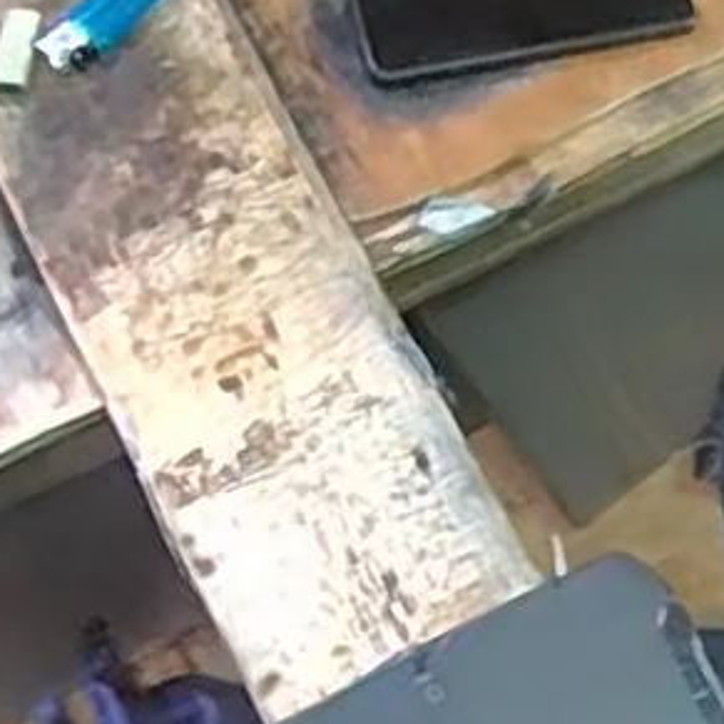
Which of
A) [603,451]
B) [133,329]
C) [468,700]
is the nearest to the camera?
[468,700]

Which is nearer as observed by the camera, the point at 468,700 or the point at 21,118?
the point at 468,700

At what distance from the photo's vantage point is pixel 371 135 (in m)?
0.683

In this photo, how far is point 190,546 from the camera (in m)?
0.610

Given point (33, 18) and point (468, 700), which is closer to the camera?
point (468, 700)

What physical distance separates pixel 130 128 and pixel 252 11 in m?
0.087

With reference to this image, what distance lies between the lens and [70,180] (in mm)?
667

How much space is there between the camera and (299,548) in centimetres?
60.9

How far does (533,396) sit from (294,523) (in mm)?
872

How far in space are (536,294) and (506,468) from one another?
17.8cm

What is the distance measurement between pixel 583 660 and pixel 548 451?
902 mm

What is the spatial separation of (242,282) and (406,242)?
3.08 inches

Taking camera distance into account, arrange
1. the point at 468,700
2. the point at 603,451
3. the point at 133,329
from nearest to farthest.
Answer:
the point at 468,700 < the point at 133,329 < the point at 603,451

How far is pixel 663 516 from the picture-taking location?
1.470 meters

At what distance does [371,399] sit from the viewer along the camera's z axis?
2.053 ft

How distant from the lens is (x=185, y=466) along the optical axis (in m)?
0.620

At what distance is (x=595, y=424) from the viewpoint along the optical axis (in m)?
1.464

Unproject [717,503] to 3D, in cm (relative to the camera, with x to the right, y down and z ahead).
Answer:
(35.8, 14.3, 146.3)

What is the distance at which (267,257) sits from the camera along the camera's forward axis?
2.132ft

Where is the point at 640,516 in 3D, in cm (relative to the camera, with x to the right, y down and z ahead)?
(28.1, 15.5, 147.4)

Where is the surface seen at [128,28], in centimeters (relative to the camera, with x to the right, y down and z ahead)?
(-10.9, -15.6, 68.7)

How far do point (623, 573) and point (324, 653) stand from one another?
0.123 meters
